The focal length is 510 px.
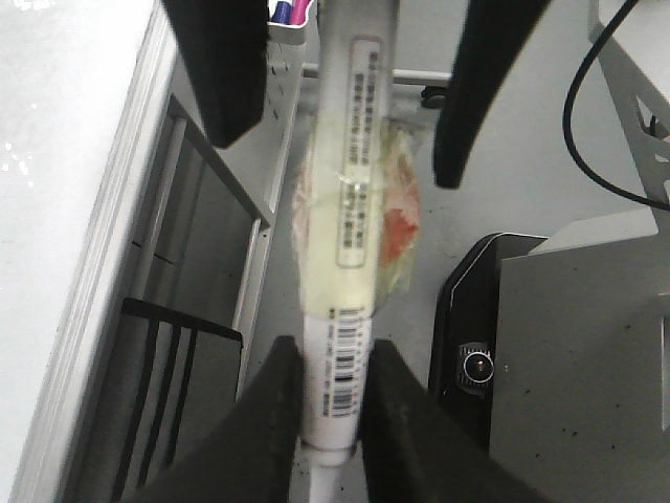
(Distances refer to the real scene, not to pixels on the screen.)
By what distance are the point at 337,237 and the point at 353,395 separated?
0.111 ft

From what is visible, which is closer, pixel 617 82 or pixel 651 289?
pixel 617 82

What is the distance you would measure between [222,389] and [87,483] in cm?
23.7

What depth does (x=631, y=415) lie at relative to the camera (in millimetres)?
516

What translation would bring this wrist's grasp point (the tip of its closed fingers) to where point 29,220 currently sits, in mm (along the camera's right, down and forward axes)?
(-145, -38, 132)

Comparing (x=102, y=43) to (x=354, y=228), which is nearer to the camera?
(x=354, y=228)

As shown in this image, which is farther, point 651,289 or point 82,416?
point 651,289

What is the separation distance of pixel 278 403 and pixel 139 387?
1.125 feet

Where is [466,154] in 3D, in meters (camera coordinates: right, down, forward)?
(0.024, -0.014, 0.095)

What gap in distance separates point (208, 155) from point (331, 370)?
0.41 metres

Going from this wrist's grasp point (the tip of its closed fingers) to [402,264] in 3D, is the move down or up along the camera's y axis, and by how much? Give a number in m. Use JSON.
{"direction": "up", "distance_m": 0.025}

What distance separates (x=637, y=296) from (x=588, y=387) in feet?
0.40

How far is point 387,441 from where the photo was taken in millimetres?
83

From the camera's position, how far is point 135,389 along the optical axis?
15.06 inches

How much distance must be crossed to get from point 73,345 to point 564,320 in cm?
58.2

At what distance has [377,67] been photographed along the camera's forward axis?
0.320 feet

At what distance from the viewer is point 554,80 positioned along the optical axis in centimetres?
120.8

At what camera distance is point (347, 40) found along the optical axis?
9.6cm

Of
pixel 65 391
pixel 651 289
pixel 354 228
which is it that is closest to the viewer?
pixel 354 228

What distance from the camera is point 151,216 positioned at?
15.52 inches

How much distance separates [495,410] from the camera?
81.2cm

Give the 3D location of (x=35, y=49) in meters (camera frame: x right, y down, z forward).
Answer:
(-0.148, -0.089, 0.256)

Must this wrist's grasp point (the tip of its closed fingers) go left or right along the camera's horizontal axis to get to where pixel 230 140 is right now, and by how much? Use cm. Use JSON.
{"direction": "left", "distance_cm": 2.2}

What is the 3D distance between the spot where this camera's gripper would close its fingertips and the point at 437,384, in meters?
0.89

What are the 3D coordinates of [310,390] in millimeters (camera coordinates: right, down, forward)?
(-5, 33, 107)

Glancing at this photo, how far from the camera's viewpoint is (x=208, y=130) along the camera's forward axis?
0.11 metres

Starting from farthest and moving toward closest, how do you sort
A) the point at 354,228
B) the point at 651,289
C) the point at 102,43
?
the point at 651,289
the point at 102,43
the point at 354,228
